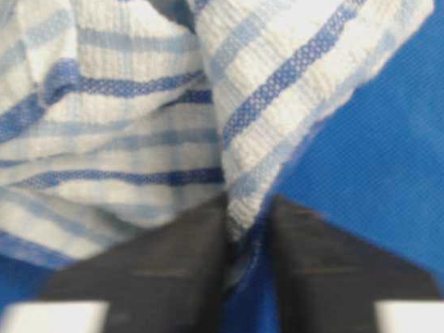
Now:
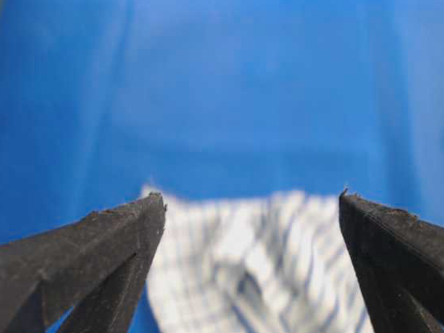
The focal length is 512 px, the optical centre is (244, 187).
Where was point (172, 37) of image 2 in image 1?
out of view
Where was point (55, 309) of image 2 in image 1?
on the gripper
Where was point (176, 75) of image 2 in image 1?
out of view
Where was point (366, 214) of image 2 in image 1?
on the gripper
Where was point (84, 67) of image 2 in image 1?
out of view
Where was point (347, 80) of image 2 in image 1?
out of view
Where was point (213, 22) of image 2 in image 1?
out of view
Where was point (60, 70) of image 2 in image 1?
out of view
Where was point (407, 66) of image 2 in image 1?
out of view
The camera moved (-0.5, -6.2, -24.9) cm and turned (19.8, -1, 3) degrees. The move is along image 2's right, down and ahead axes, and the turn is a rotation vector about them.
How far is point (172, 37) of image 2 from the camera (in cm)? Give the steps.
Same point in image 1: out of view, so can't triangulate
Depth ≈ 56.5 cm
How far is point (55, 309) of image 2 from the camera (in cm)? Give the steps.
Same point in image 1: it moves with the camera, so can't triangulate
Depth ≈ 9.5 cm
